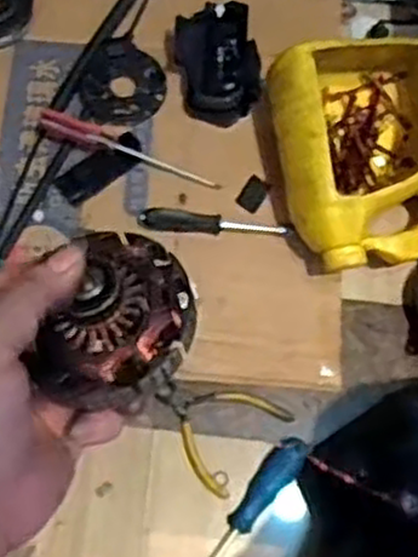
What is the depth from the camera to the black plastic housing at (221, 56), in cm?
91.0
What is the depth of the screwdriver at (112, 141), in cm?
89.4
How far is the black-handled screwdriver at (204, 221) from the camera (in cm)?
86.6
